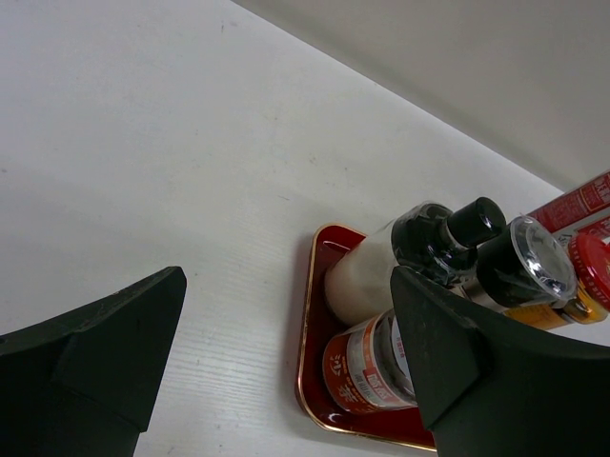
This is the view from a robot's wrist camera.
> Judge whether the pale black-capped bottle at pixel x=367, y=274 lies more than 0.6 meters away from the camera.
No.
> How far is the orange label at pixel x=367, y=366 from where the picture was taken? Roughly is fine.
0.23 meters.
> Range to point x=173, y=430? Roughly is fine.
0.22 meters.
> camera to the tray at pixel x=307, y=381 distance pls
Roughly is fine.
0.26 meters.
